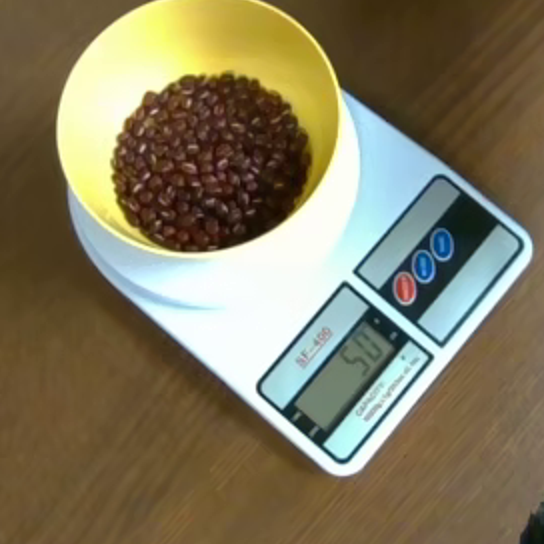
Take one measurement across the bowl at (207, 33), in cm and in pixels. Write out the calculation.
Real span ~ 12.3 cm
Edges: (57, 129), (351, 129)
Span in the image = 351 - 57 = 294 px
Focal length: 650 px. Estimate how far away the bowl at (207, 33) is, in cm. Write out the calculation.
Depth = focal length * real span / span in the image = 650 * 12.3 / 294 = 27.2 cm
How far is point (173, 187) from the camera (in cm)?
30.4
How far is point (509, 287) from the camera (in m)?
0.314
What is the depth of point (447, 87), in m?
0.356
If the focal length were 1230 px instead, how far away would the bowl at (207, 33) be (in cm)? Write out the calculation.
Depth = focal length * real span / span in the image = 1230 * 12.3 / 294 = 51.5 cm
